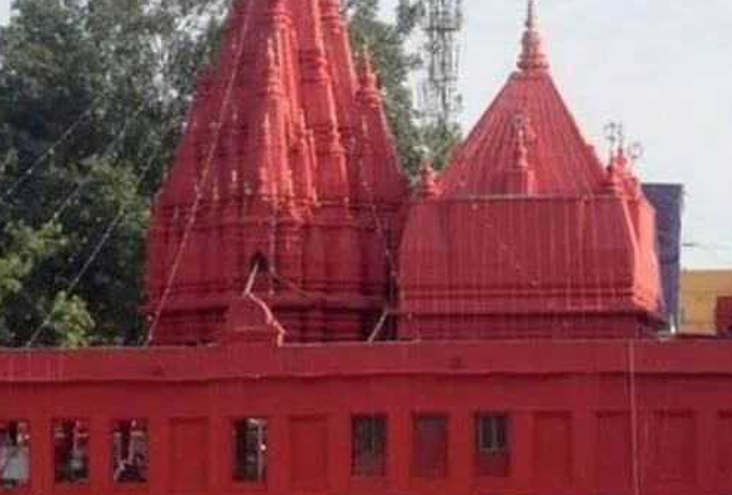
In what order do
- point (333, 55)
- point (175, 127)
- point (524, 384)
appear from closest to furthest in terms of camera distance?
1. point (524, 384)
2. point (333, 55)
3. point (175, 127)

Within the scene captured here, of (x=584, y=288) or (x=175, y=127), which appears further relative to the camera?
(x=175, y=127)

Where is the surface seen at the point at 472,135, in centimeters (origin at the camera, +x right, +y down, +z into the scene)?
(206, -217, 5319)

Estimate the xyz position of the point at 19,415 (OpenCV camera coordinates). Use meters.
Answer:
(-6.28, 3.07, 50.18)

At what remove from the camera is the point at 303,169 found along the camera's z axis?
5547cm

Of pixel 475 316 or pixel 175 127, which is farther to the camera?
pixel 175 127

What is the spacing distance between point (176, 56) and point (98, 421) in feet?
98.9

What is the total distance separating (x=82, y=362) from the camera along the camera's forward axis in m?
50.1

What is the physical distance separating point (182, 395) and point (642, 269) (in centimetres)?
915

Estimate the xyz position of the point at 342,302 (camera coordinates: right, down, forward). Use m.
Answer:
(-0.46, 1.08, 54.11)

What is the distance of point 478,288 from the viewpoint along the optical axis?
51.3m

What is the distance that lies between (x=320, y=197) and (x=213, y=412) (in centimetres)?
739

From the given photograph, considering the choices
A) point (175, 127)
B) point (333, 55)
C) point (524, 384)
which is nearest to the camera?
point (524, 384)

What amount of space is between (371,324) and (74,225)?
2173cm

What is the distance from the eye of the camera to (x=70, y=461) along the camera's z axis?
165ft

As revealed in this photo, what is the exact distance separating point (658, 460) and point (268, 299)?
9.59m

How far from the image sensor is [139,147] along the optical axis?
78010 mm

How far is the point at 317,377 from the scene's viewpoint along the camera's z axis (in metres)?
49.0

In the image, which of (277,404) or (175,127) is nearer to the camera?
(277,404)

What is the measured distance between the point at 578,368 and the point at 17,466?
10.6 meters

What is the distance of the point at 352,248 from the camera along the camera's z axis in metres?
54.7

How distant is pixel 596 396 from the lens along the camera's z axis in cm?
4785

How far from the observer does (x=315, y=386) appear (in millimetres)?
49031
